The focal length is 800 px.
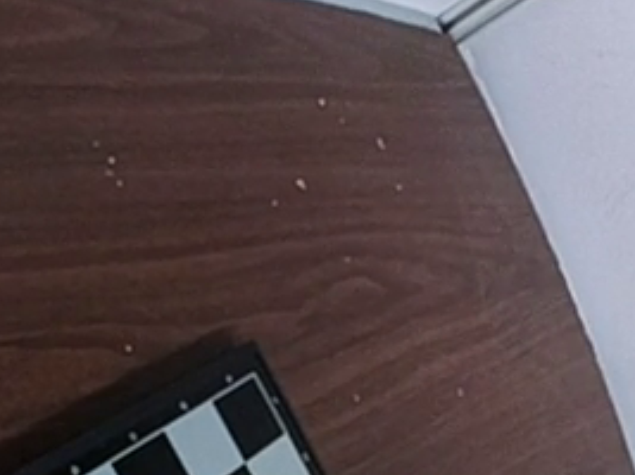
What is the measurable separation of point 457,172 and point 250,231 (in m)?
0.27

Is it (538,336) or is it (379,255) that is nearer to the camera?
(379,255)

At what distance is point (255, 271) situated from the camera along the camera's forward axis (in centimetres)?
43.1

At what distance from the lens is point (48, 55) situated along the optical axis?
0.39 metres

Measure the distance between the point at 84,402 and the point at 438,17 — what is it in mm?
620

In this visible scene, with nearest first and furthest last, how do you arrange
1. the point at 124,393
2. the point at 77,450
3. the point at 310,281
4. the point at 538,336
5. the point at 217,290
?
the point at 77,450 → the point at 124,393 → the point at 217,290 → the point at 310,281 → the point at 538,336

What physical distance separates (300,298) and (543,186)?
0.44 meters

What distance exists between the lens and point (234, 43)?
513 millimetres

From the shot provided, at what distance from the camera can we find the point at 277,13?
568mm

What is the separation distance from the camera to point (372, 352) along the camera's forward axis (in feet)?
1.55

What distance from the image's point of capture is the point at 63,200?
0.36 meters

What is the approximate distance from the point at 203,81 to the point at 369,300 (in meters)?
0.17

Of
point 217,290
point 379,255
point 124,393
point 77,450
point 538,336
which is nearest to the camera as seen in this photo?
point 77,450

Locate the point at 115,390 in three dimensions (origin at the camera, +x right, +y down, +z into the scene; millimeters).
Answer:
(-88, 66, 335)

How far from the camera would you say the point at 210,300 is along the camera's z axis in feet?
1.31

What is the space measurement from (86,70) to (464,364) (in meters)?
0.31

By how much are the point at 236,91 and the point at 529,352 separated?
30.7cm

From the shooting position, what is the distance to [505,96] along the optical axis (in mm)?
823

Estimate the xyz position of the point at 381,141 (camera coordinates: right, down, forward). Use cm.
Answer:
(4.7, -7.1, 58.7)

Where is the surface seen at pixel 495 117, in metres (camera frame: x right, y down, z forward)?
(0.187, -0.128, 0.826)

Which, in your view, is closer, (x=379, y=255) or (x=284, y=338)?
(x=284, y=338)

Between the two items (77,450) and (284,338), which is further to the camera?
(284,338)

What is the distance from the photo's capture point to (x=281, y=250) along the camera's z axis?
1.489 ft
